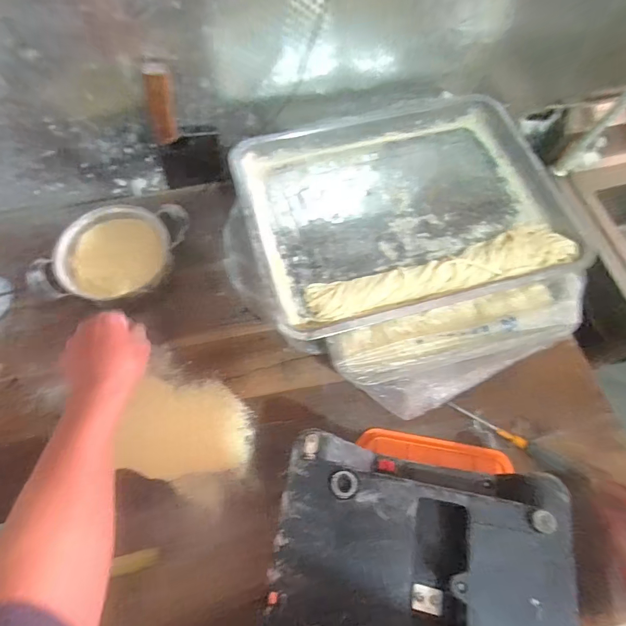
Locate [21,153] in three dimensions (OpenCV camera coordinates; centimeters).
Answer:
(-43.1, -23.6, 59.5)

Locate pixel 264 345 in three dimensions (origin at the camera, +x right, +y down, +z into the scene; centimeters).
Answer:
(-7.2, 4.8, 59.7)

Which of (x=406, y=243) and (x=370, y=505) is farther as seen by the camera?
(x=406, y=243)

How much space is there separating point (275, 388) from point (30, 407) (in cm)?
33.9

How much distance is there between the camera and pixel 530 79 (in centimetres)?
85.1

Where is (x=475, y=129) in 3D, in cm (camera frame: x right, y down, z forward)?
(26.6, -30.0, 66.0)

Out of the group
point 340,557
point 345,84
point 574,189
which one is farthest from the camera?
point 574,189

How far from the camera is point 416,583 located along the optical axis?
418 millimetres

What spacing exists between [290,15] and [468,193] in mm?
351

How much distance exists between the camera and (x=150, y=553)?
482 mm

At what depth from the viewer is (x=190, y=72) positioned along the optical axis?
0.546 meters

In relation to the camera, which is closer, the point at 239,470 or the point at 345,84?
the point at 239,470

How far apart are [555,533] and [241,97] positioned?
0.666m

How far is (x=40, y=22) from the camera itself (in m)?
0.460

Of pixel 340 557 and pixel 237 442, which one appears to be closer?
pixel 340 557

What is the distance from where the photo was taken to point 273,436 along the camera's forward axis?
540 millimetres

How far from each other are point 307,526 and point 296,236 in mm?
368

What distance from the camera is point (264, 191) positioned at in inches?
24.18

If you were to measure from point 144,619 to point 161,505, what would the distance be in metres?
0.114

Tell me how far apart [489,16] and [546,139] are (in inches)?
13.81

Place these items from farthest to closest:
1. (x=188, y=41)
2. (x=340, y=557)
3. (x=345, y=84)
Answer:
(x=345, y=84), (x=188, y=41), (x=340, y=557)

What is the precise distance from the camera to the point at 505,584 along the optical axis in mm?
377

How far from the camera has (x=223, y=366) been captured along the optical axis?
58.3 centimetres
